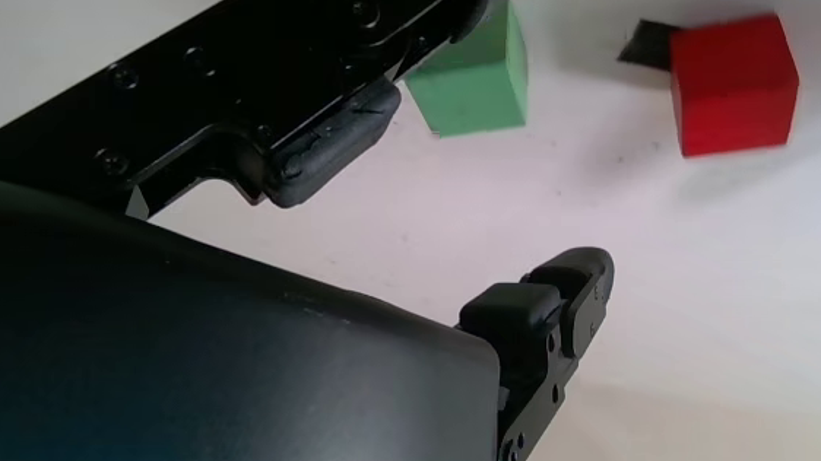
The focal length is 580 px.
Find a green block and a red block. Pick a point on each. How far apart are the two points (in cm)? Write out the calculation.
Green block: at (471, 89), depth ≈ 26.4 cm
Red block: at (737, 82), depth ≈ 25.5 cm
Gap across the image ≈ 11.8 cm
Depth gap = 26.4 - 25.5 = 0.9 cm
Straight-line distance = √(gap across the image² + depth gap²) = √(11.8² + 0.9²) = 11.8 cm
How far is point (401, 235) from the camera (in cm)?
47.9
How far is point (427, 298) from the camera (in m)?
0.577
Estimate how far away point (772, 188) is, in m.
0.378
